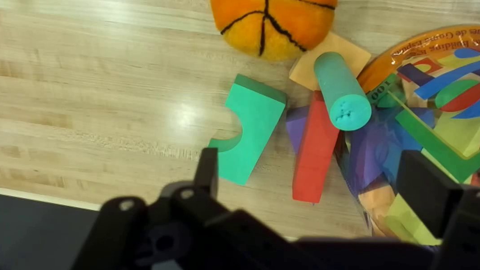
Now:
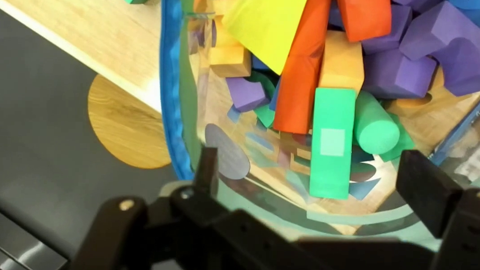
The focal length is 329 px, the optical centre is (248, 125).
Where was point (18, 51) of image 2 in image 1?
hidden
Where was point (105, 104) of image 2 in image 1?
hidden
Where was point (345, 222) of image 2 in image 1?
out of view
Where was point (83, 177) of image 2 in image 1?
hidden
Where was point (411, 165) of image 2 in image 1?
on the gripper
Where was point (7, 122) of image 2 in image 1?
[82, 228]
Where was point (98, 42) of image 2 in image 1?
hidden
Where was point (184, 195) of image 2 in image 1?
on the gripper
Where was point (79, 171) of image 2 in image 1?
hidden
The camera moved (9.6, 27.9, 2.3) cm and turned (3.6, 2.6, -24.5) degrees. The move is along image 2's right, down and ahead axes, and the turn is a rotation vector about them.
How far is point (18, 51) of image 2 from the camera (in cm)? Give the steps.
In image 1: hidden, so can't triangulate
Estimated depth ≈ 176.6 cm
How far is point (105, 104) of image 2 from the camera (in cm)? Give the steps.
In image 1: hidden, so can't triangulate
Estimated depth ≈ 95.1 cm
